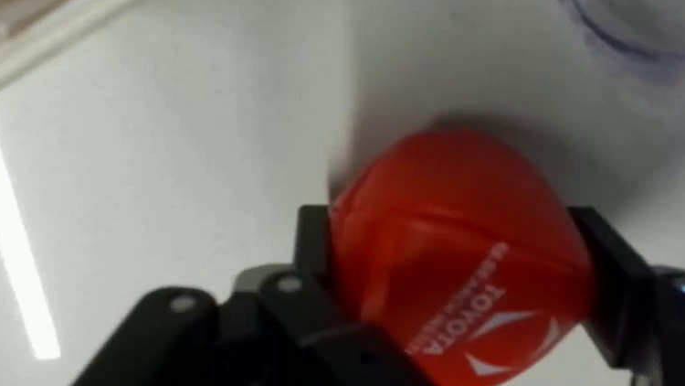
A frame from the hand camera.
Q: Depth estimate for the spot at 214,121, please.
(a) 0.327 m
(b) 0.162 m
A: b
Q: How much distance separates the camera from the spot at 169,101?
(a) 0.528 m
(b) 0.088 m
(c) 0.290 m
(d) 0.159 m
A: d
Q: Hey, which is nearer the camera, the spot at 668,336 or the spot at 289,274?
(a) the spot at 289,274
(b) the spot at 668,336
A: b
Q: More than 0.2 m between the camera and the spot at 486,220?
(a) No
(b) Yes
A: a
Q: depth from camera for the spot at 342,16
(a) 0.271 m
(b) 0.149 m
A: b
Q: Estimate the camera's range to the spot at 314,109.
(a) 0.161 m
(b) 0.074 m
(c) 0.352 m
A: a
